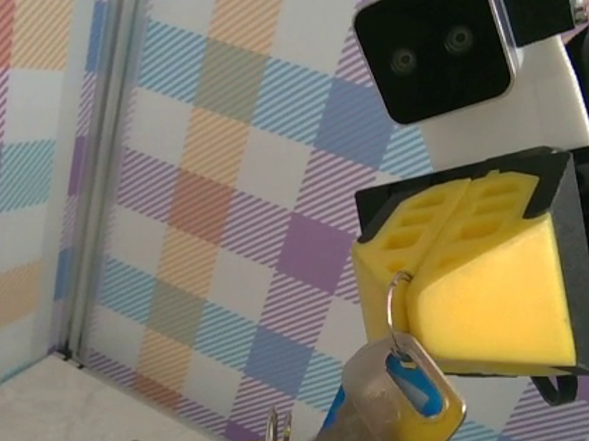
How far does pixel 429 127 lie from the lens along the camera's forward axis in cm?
20.5

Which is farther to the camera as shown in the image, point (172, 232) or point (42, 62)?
point (172, 232)

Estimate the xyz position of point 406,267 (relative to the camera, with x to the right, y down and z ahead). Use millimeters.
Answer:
(25, 11, 126)

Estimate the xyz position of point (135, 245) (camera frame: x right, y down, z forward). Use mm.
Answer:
(-241, 38, 826)

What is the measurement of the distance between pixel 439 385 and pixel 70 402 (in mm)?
752

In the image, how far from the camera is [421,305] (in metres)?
0.114

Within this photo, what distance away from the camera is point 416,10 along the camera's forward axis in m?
0.173

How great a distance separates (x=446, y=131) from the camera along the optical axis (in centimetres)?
20.3

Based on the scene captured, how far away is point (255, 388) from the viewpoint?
809 mm

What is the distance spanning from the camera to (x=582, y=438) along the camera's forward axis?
669 mm

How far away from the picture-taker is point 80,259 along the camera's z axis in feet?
2.724

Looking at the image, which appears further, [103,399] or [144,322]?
[144,322]

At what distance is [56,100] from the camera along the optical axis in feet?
2.274

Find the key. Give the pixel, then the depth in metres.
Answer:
(412, 399), 0.117 metres

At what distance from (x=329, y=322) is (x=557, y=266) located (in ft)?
2.098

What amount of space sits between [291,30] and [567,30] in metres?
0.550

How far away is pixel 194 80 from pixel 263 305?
0.319m

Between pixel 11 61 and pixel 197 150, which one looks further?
pixel 197 150
